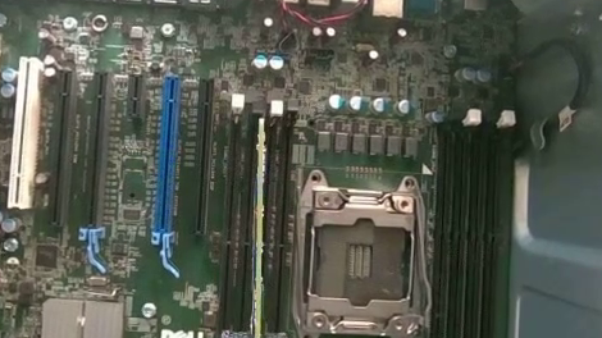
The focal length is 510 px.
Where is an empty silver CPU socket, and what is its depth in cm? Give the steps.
Pixel: (359, 256)
Edges: (356, 334), (362, 189)
Apparent size = √((362 - 356)² + (334 - 189)²) = 145 px
True size ≈ 8.4 cm
Depth = focal length · true size / apparent size = 510 · 8.4 / 145 = 29.5 cm
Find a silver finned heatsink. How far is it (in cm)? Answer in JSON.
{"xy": [83, 337], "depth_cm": 28.5}
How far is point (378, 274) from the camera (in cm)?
29.6
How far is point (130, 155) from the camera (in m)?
0.298
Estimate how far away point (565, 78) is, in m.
0.263
